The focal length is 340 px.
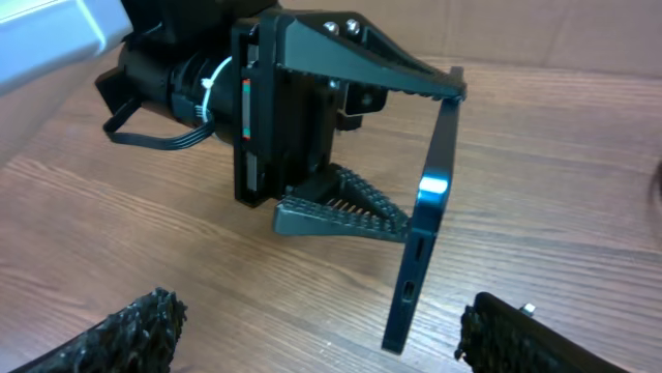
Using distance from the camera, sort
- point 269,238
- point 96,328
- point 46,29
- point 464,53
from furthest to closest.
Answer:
point 464,53
point 269,238
point 46,29
point 96,328

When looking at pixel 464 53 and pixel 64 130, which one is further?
pixel 64 130

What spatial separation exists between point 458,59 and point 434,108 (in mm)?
108

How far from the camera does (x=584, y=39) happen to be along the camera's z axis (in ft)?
1.451

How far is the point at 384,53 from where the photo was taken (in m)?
0.166

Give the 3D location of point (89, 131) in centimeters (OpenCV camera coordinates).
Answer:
(-45.6, -10.4, 63.5)

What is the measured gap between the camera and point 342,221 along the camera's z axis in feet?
0.599

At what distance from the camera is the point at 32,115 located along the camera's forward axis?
70.0 centimetres

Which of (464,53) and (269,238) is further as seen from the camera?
(464,53)

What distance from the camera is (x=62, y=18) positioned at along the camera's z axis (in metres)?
0.137

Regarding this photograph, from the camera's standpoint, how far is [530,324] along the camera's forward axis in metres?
0.072

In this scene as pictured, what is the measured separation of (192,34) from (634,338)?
44.9 centimetres

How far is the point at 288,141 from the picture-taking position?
181mm

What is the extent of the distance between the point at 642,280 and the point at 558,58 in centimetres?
31.1

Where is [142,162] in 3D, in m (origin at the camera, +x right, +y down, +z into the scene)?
(-0.314, -0.039, 0.565)

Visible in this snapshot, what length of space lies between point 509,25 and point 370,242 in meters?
0.360

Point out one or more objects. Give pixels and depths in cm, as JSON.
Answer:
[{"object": "phone", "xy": [423, 233], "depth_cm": 8.6}]

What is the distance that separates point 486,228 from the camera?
0.394m
